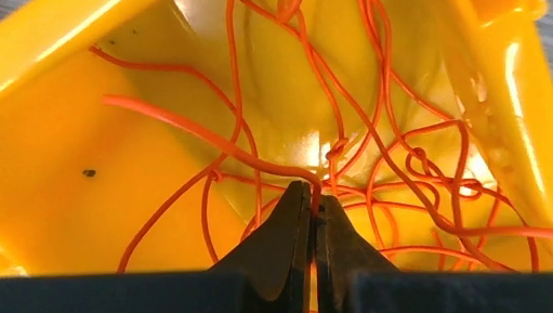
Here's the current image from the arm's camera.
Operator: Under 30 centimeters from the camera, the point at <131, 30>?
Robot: yep
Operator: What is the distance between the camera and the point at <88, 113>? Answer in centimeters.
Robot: 13.8 centimeters
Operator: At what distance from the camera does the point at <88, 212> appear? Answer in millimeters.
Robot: 126 millimeters
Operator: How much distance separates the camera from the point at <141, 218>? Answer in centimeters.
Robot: 14.2 centimeters
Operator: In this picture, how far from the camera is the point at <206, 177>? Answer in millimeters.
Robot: 176 millimeters
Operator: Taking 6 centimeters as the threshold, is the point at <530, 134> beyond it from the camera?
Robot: yep
